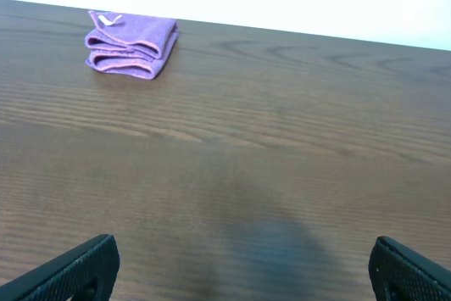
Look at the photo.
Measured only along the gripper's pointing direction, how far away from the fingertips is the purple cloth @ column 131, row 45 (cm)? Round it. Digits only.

33

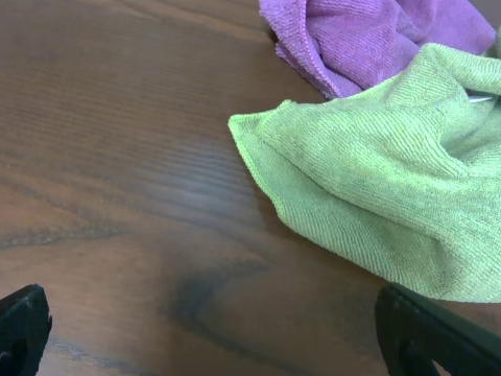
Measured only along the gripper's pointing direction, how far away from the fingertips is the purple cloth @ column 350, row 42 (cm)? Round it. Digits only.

19

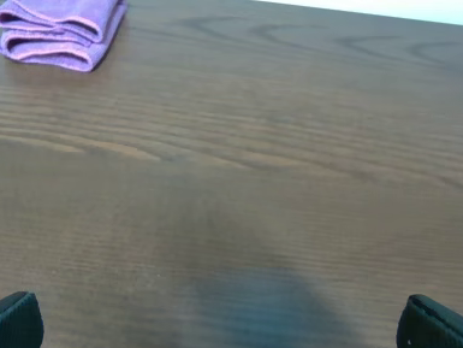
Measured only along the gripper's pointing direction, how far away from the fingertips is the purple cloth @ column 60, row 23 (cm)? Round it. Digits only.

33

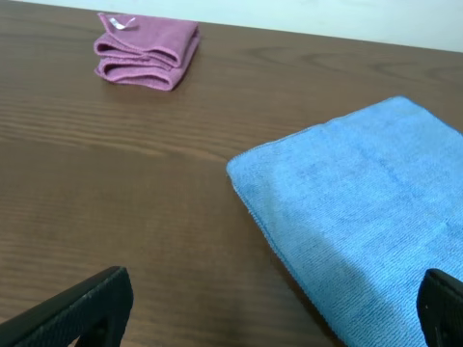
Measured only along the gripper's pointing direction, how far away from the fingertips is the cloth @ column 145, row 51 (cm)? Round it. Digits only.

33

